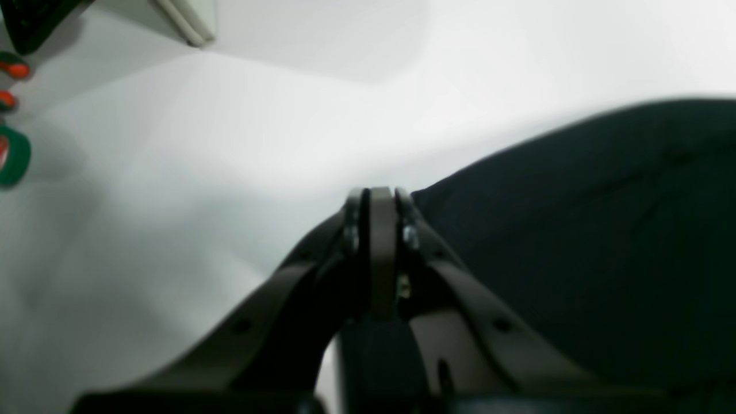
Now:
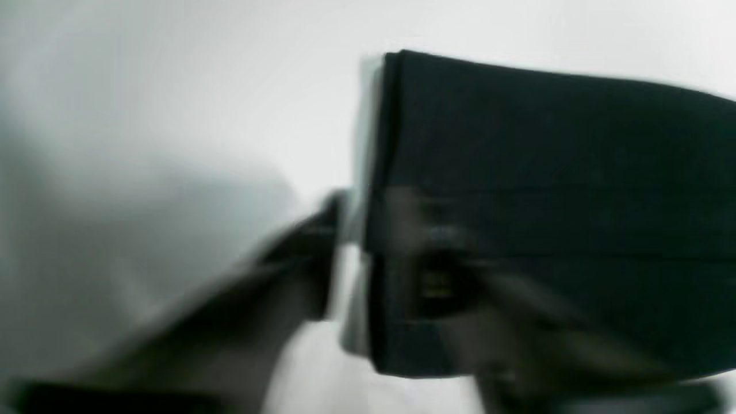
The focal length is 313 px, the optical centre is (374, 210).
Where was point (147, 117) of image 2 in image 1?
[189, 263]
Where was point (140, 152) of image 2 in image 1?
[188, 291]
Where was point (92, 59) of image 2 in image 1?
[145, 225]
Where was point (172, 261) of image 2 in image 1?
hidden
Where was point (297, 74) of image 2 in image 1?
[291, 209]
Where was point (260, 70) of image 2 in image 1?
[263, 211]
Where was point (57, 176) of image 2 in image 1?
[136, 319]
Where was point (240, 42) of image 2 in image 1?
[246, 191]
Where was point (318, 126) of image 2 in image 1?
hidden
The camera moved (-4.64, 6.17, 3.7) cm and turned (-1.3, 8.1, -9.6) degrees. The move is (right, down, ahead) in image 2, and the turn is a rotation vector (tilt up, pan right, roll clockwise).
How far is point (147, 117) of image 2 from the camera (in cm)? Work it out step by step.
Same point in image 1: (189, 263)
Lens distortion: small
Without the rotation = (189, 263) rotated by (1.3, -8.1, 9.6) degrees = (118, 222)
Shift in y = 222 - 117 = 105 px
Pixels from centre = 222 - 210 = 12 px
Depth = (focal length * move down - pixels from centre * move ahead) / shift = (313 * 6.17 - 12 * 3.7) / 105 = (1931.21 - 44.4) / 105 = 1886.81 / 105 = 18.0 cm
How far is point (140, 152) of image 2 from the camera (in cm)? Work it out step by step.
Same point in image 1: (188, 291)
Lens distortion: small
Without the rotation = (188, 291) rotated by (1.3, -8.1, 9.6) degrees = (111, 252)
Shift in y = 252 - 152 = 100 px
Pixels from centre = 252 - 210 = 42 px
Depth = (focal length * move down - pixels from centre * move ahead) / shift = (313 * 6.17 - 42 * 3.7) / 100 = (1931.21 - 155.4) / 100 = 1775.81 / 100 = 17.8 cm
